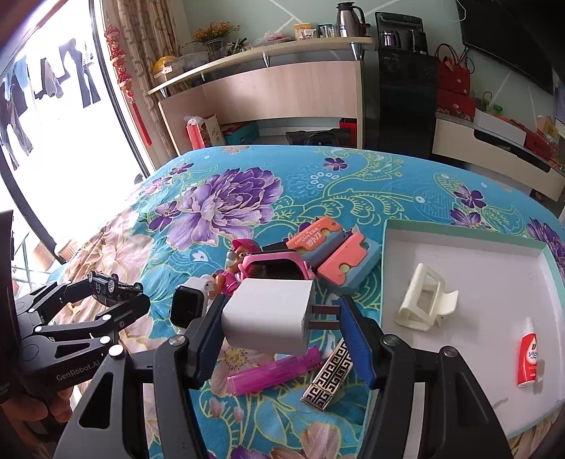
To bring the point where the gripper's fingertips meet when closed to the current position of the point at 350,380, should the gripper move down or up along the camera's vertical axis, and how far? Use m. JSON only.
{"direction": "down", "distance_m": 0.074}

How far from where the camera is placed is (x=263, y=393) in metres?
0.145

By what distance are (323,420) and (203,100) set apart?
1892 millimetres

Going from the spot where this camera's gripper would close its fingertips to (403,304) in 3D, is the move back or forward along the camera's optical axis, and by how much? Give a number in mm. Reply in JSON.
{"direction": "forward", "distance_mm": 19}

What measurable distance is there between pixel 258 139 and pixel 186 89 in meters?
0.767

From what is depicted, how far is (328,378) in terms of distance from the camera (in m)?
0.137

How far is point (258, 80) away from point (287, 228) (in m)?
1.436

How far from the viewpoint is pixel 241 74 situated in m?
1.175

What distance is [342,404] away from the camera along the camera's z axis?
12.9 cm

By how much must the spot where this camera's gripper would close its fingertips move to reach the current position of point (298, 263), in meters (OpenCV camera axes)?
(0.013, -0.020, 0.047)

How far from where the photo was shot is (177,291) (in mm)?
171

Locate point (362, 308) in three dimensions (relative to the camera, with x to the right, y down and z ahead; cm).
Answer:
(7.5, 6.1, 18.6)

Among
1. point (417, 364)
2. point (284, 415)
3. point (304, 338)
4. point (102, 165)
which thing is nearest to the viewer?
point (417, 364)

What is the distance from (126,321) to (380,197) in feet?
1.062

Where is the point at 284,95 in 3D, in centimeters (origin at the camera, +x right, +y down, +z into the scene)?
(2.0, -100.2, 122.1)

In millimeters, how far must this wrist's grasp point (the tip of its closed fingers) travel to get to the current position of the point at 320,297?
84

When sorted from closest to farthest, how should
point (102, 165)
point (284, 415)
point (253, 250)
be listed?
point (284, 415) → point (253, 250) → point (102, 165)

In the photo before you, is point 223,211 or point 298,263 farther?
point 223,211

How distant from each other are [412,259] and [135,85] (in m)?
1.704

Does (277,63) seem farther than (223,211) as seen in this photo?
Yes

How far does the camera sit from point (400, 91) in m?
0.797

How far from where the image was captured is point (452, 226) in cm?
18.9

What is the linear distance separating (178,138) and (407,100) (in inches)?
58.01

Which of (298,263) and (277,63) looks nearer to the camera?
(298,263)

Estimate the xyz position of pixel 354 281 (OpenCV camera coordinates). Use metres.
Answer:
(0.068, 0.036, 0.192)

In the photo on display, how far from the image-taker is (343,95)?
108.3 cm

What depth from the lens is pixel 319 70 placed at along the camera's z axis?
1.004m
